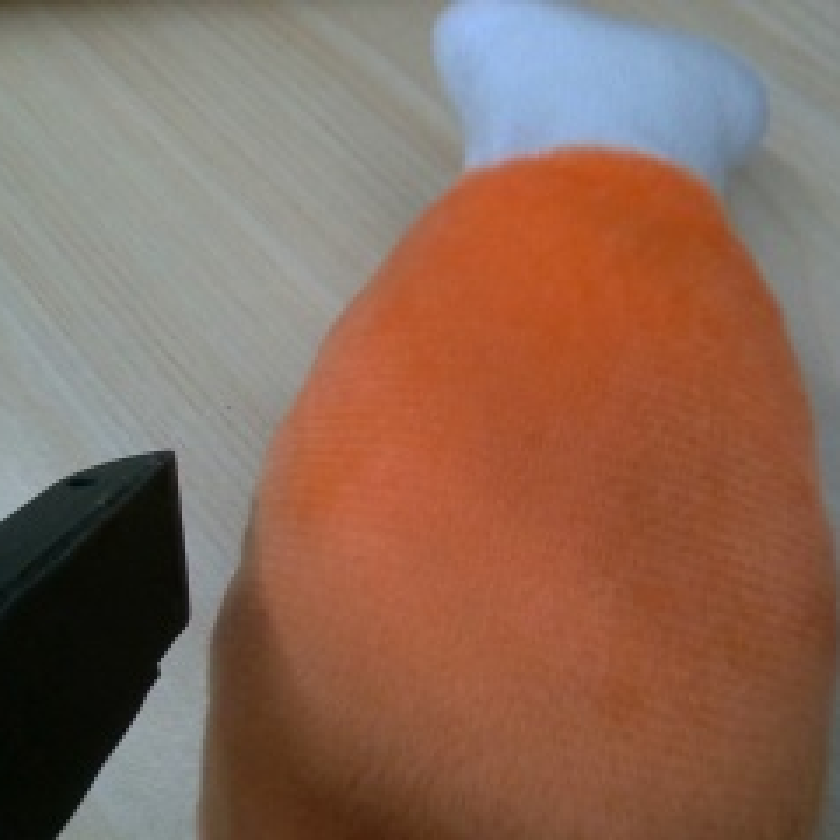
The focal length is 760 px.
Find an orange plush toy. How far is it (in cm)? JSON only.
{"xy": [526, 642], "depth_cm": 7.6}
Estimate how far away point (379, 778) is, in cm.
7.5
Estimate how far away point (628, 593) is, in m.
0.077
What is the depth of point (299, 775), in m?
0.079
